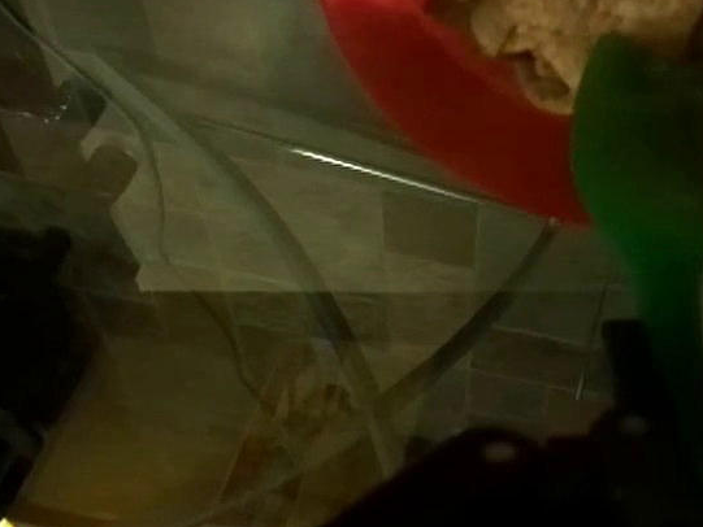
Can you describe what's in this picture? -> It's a dim, blurry view of a red dish holding lumpy beige contents with a green utensil-like object in front of it, on what looks like a clear surface above a tiled floor, with cables and dark shapes around.
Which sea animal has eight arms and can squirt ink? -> An octopus.
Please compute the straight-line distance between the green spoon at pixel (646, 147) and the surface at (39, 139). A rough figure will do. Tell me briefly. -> Around 167cm.
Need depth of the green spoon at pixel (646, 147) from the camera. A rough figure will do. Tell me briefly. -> About 16cm.
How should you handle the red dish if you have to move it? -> Keep it level and move it slowly so its contents don't spill.
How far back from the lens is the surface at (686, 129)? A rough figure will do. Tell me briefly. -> It's about 16cm away.
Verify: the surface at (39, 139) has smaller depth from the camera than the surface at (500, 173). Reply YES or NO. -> NO
